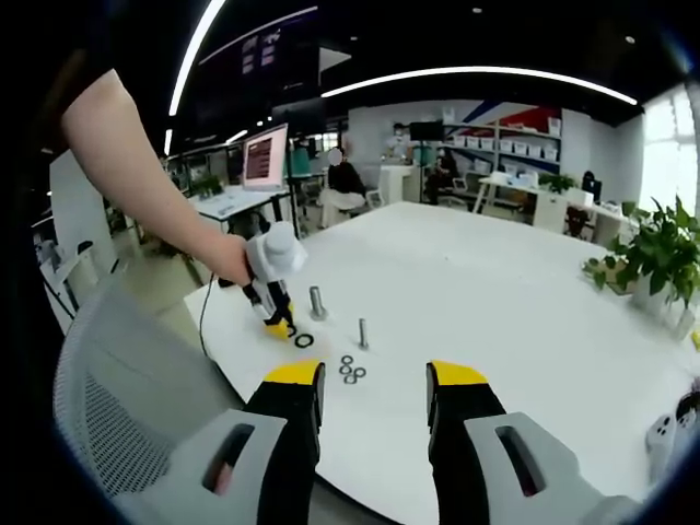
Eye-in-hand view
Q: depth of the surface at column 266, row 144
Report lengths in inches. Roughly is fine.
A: Roughly 29 inches from the viewpoint.
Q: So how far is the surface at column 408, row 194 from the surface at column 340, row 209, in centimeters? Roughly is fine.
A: The distance is about 173 centimeters.
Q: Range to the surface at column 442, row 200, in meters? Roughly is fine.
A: 4.11 meters or so.
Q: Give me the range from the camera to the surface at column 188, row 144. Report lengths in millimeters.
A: It's roughly 3692 millimeters from the lens.
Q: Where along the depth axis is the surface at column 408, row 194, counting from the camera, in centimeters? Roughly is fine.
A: It's roughly 388 centimeters from the lens.
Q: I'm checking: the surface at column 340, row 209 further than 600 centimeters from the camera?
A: no
